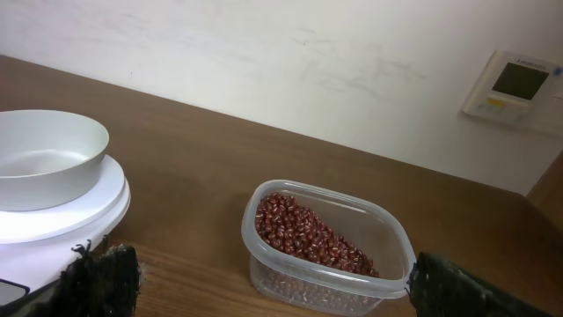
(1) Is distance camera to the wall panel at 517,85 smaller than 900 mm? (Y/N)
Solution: Y
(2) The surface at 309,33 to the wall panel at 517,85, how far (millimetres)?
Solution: 416
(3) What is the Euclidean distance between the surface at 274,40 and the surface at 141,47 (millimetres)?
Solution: 276
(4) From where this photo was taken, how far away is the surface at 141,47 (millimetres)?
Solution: 581
